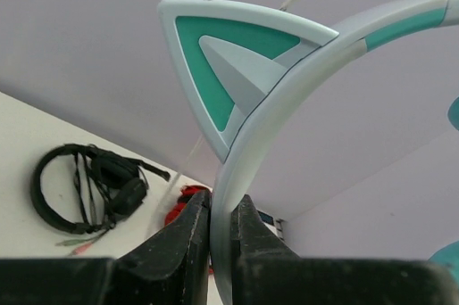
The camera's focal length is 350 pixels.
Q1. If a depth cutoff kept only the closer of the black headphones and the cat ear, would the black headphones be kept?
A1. no

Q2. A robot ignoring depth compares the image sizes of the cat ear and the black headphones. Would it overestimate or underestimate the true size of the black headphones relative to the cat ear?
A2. underestimate

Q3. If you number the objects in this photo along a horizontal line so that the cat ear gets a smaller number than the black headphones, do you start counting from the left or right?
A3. right

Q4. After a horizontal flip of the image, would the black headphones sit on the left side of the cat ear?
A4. no

